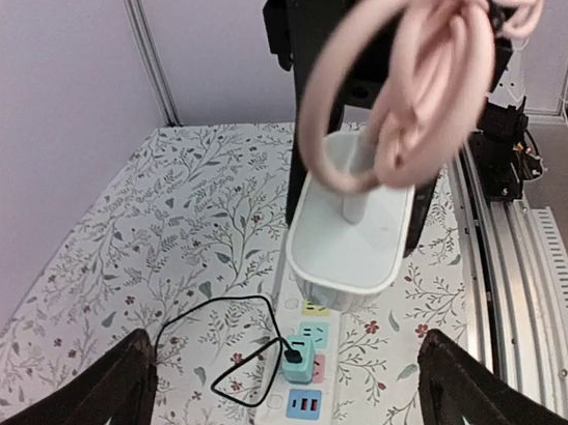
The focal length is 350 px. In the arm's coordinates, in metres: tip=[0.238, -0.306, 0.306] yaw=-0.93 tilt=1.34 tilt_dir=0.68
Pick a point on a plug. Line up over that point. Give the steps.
Plug: at (351, 228)
Where the gripper would land: below the image
Error right in the image: about 0.021 m
Error up in the image: about 0.017 m
Image right, in the arm's axes = (cos(yaw), sin(yaw)) = (cos(-0.93), sin(-0.93)) = (0.598, -0.802)
Image up, in the arm's axes = (-sin(yaw), cos(yaw)) = (0.802, 0.598)
Move = error right * image right + error up * image up = 0.021 * (0.598, -0.802) + 0.017 * (0.802, 0.598) = (0.026, -0.007) m
New position = tip + move = (0.238, -0.306) + (0.026, -0.007) = (0.264, -0.313) m
Length of the move = sqrt(0.026^2 + (-0.007)^2) = 0.027 m
Lined up before the move (within 0.02 m)? 0.027 >= 0.02, so no
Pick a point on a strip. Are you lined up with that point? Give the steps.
Strip: at (315, 384)
Where the gripper would land: below the image
Error right in the image: about -0.013 m
Error up in the image: about 0.078 m
Image right, in the arm's axes = (cos(yaw), sin(yaw)) = (cos(-0.93), sin(-0.93)) = (0.598, -0.802)
Image up, in the arm's axes = (-sin(yaw), cos(yaw)) = (0.802, 0.598)
Move = error right * image right + error up * image up = -0.013 * (0.598, -0.802) + 0.078 * (0.802, 0.598) = (0.055, 0.057) m
New position = tip + move = (0.238, -0.306) + (0.055, 0.057) = (0.293, -0.249) m
Length of the move = sqrt(0.055^2 + 0.057^2) = 0.079 m
Lined up (within 0.02 m)? 0.079 >= 0.02, so no
